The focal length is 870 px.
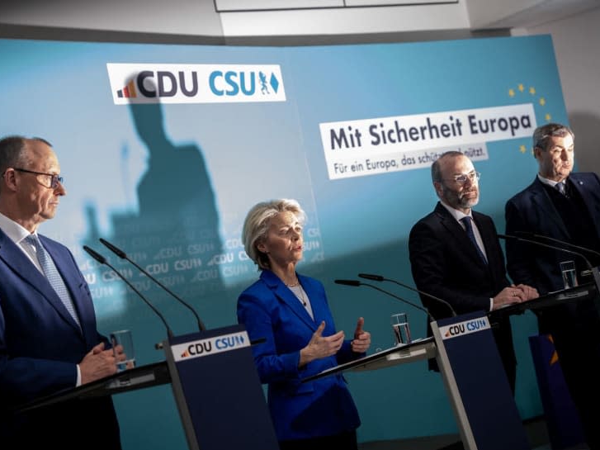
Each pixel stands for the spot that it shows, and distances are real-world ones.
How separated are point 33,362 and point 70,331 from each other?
348 mm

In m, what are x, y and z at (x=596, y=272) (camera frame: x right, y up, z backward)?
(1.37, -0.22, -4.05)

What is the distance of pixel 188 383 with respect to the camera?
2.73 meters

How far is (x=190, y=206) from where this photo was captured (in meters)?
5.39

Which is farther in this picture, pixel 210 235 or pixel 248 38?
pixel 248 38

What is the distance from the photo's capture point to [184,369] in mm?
2732

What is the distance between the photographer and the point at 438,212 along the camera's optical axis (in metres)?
5.08

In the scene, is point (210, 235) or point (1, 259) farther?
point (210, 235)

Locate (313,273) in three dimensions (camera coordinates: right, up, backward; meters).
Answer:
(0.09, -0.33, -5.84)

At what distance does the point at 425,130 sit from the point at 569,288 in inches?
108

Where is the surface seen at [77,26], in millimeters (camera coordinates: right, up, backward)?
(-1500, 1333, -5883)

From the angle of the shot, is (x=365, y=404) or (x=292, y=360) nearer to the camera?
(x=292, y=360)

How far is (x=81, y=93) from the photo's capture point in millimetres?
5083

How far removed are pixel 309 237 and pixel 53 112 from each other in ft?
6.17

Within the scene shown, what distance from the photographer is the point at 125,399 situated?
4.90 metres

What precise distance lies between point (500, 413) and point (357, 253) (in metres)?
2.66

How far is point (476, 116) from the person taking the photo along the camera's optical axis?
22.3 ft

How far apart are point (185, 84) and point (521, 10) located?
130 inches

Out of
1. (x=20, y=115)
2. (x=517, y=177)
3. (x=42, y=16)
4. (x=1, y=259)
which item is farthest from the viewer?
(x=517, y=177)

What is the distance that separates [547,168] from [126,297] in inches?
109

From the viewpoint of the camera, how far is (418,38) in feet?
24.5

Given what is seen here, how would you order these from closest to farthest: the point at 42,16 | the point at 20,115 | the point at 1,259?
the point at 1,259 < the point at 20,115 < the point at 42,16

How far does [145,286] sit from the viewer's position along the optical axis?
5099 millimetres
